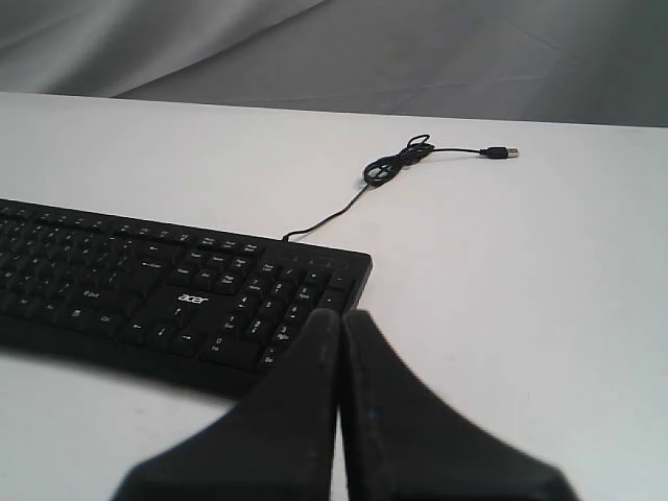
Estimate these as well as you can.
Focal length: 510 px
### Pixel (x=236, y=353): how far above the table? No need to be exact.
approx. 2 centimeters

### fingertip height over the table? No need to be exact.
approx. 17 centimeters

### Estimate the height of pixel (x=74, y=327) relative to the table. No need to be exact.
approx. 2 centimeters

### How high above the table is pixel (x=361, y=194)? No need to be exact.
approx. 0 centimeters

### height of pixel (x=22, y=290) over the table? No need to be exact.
approx. 2 centimeters

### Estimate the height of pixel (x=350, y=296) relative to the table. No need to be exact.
approx. 2 centimeters

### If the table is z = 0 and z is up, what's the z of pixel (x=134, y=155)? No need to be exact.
approx. 0 centimeters

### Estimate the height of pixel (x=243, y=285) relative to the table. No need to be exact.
approx. 2 centimeters

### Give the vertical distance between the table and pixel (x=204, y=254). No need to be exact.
approx. 3 centimeters

